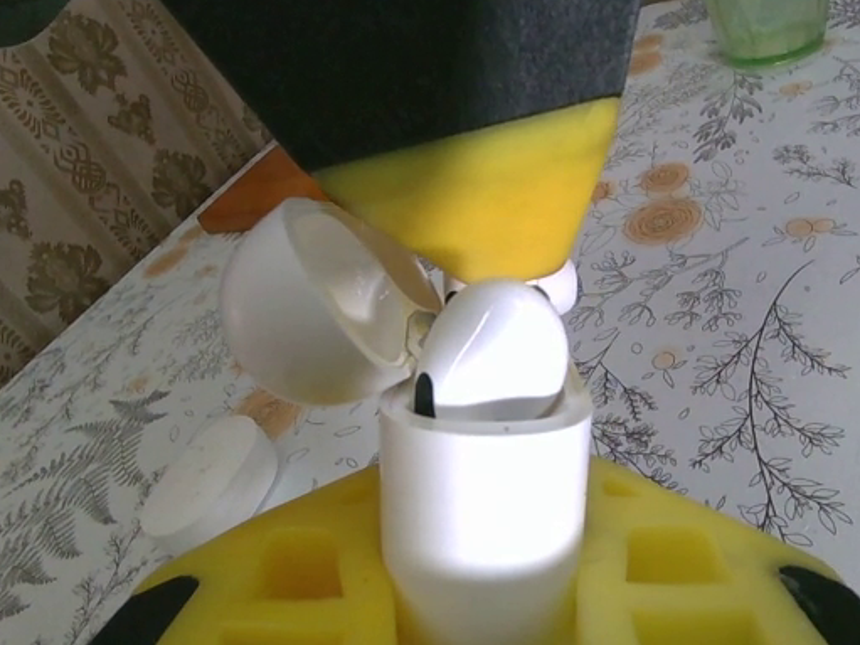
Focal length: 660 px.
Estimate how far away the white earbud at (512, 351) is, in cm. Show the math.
Physical size ~ 1.4 cm
Edges: (423, 351), (568, 351)
Apparent size = 568 - 423 = 145 px
Depth = focal length * physical size / apparent size = 660 * 1.4 / 145 = 6.4 cm
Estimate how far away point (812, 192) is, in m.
0.307
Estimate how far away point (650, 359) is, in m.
0.263
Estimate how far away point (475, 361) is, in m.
0.063
